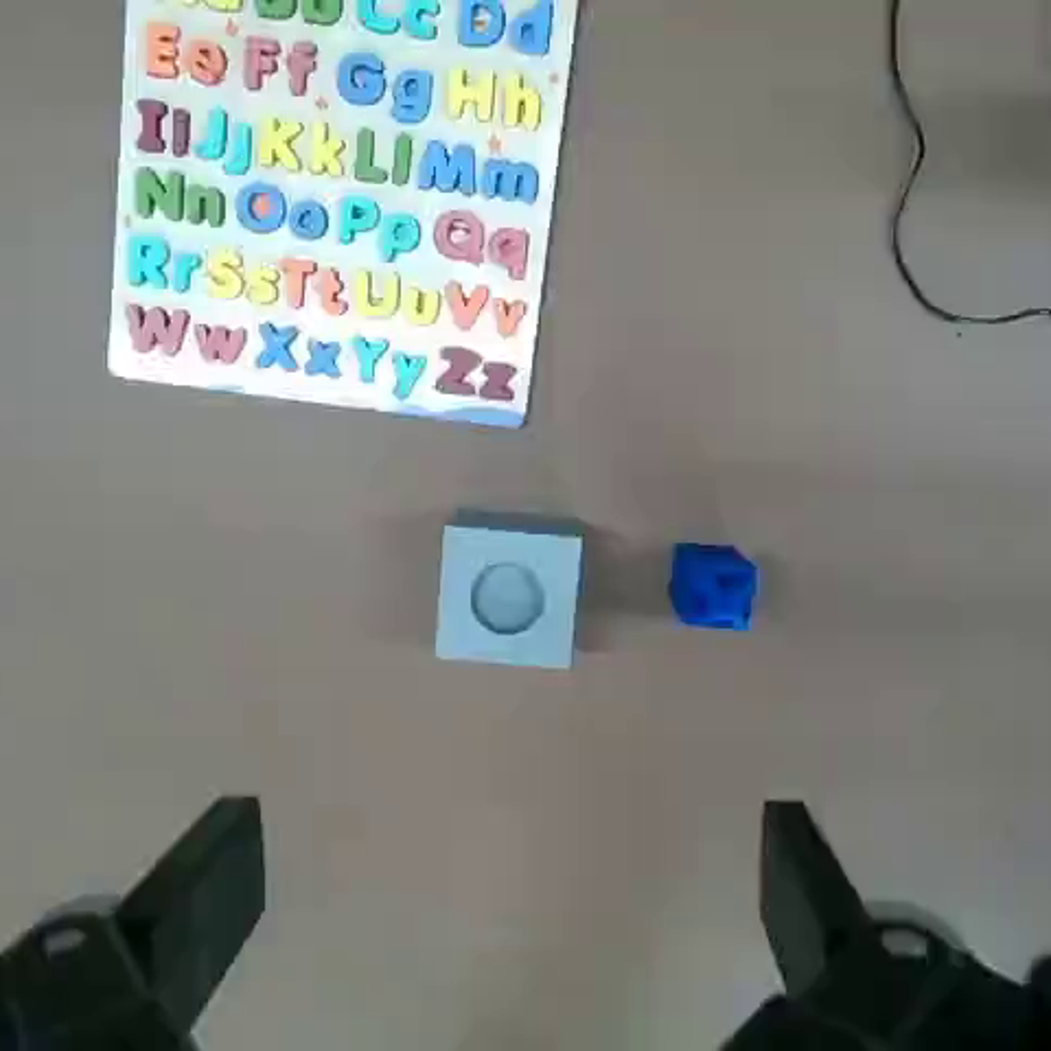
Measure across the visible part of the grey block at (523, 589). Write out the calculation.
Physical span ≈ 8.9 cm
Opposite edges: (441, 583), (576, 594)
Span in the image = √((576 - 441)² + (594 - 583)²) = 135 px
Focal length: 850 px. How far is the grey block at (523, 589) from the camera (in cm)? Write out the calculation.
Depth = focal length × physical span / span in the image = 850 × 8.9 / 135 = 56.0 cm
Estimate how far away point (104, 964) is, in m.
0.093
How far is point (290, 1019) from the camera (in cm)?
70.1
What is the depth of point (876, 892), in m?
0.682
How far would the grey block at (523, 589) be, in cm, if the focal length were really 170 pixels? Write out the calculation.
Depth = focal length × physical span / span in the image = 170 × 8.9 / 135 = 11.2 cm
